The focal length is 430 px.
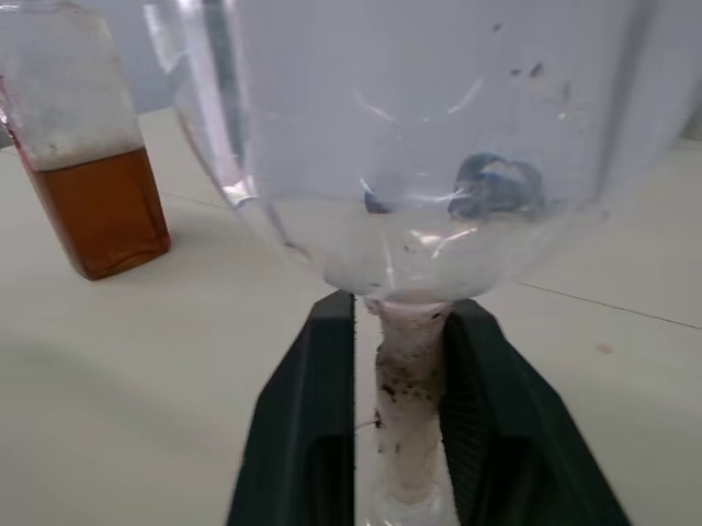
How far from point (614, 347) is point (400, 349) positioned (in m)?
0.146

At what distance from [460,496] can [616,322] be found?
0.160m

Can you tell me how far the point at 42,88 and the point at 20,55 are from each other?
0.61 inches

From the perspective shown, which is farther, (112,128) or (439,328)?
(112,128)

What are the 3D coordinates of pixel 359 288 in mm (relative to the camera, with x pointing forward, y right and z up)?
(74, 2, -5)

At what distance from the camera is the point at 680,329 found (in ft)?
0.612

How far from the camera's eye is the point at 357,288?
0.075 meters

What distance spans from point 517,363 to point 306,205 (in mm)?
43

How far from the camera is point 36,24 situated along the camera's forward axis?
7.99 inches

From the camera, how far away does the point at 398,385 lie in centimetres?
8.0

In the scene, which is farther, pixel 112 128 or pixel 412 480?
pixel 112 128

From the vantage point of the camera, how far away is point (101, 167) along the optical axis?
0.785ft

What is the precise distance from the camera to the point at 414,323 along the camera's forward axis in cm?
7.5

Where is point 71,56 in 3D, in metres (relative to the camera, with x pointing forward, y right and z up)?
(0.215, -0.137, 0.104)

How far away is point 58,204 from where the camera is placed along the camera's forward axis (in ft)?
0.759

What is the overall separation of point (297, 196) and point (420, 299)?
0.087ft

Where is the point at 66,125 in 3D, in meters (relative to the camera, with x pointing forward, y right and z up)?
(0.223, -0.145, 0.072)

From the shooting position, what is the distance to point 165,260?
0.276m

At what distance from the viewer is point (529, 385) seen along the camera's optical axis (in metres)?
0.066

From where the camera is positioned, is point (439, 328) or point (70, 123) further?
point (70, 123)
